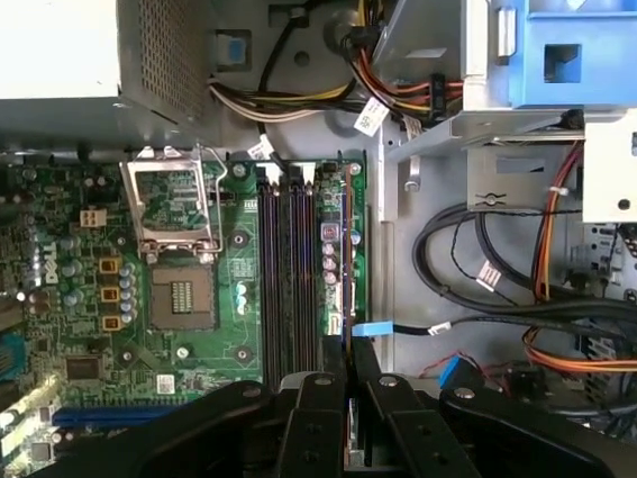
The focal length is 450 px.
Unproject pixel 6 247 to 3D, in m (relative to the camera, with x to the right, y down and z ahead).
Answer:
(-0.199, 0.006, 0.279)

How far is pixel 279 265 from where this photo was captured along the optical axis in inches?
10.96

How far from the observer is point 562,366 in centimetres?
24.9

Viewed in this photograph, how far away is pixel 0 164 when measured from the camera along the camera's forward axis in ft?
0.884

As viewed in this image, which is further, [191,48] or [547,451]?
[191,48]

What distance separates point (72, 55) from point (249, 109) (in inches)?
5.51

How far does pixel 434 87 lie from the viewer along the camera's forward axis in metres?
0.251

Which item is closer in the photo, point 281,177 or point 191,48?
point 191,48

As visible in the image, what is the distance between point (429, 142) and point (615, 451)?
4.75 inches

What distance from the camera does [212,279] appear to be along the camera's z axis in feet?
0.921

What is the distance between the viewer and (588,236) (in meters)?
0.295

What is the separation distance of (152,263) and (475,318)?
0.684 ft

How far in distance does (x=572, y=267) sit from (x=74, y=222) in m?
0.330

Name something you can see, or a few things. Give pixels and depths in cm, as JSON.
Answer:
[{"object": "slot bank", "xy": [290, 277], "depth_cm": 27.9}, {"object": "blue drive bracket", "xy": [584, 30], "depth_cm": 12.4}, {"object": "grey power supply", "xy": [67, 35], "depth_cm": 13.2}, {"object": "processor socket", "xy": [183, 298], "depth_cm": 28.4}]

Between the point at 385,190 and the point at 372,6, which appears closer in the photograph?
the point at 372,6

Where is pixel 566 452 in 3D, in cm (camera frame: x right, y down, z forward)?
(4.8, 4.2, 8.7)

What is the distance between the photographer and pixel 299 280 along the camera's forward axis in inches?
10.97

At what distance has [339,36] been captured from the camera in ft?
0.920
